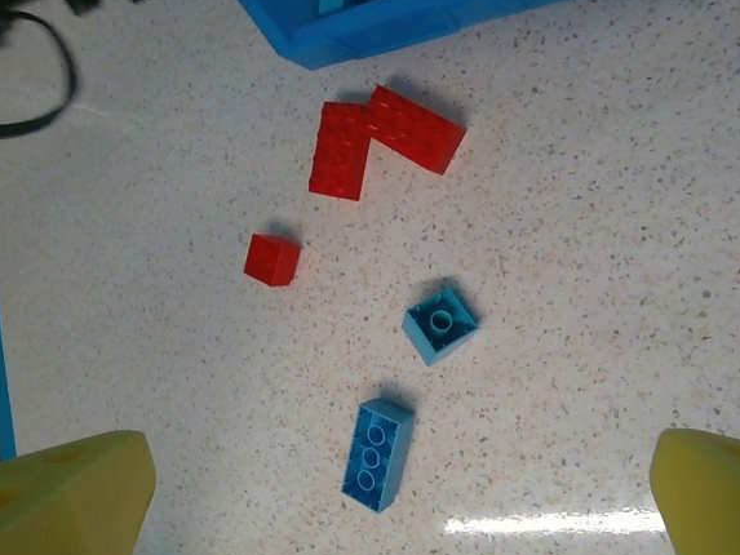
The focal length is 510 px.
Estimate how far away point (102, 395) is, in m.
0.522
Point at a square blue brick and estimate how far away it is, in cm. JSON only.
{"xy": [441, 325], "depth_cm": 31.0}
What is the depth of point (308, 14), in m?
0.322
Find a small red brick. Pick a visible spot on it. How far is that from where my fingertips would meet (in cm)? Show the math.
Where the fingertips would meet: at (400, 456), depth ≈ 9.3 cm
Small red brick: at (273, 261), depth ≈ 36.5 cm
Ahead = object depth - fingertip depth = 36.5 - 9.3 = 27.2 cm
Right of the fingertips ≈ -8.8 cm
Down from the fingertips ≈ -4.0 cm
Distance = √(ahead² + right² + down²) = √(27.2² + (-8.8)² + (-4.0)²) = 28.9 cm
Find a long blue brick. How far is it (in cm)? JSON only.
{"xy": [376, 454], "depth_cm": 32.7}
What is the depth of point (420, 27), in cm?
29.1
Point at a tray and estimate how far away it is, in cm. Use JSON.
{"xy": [404, 18], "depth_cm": 28.1}
